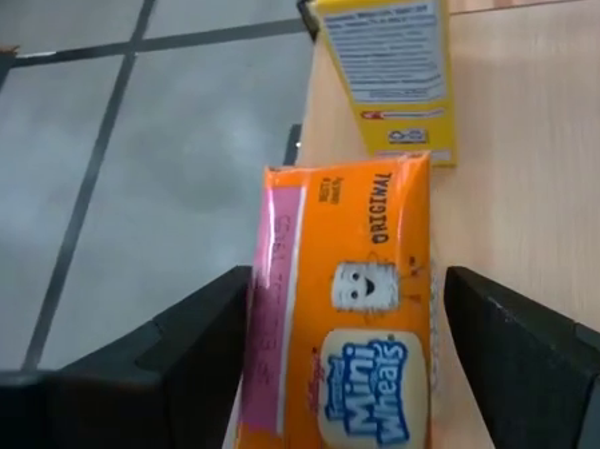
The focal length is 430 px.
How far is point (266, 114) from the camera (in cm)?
159.4
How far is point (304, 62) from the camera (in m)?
1.628
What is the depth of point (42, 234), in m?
1.739
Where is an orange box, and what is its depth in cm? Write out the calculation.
Location: (345, 317)
Edges: (250, 302), (429, 302)
Size in pixels = 429 - 250 = 179 px
Physical size: about 3.8 cm
Depth = focal length * physical size / size in pixels = 430 * 3.8 / 179 = 9.1 cm
